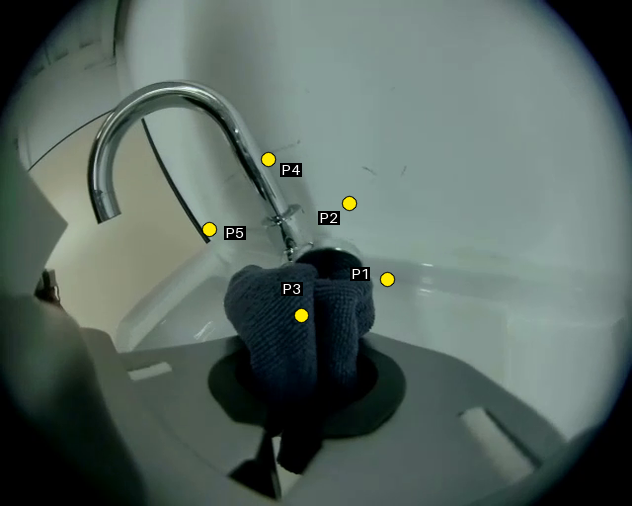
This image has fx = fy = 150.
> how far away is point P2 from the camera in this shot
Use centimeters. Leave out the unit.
16.0
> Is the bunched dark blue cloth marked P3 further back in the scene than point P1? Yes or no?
No.
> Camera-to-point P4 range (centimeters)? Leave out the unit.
18.6
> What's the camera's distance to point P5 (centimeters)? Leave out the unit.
59.1
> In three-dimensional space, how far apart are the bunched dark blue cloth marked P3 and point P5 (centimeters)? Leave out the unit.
71.2
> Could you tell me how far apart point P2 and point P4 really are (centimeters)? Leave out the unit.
12.9
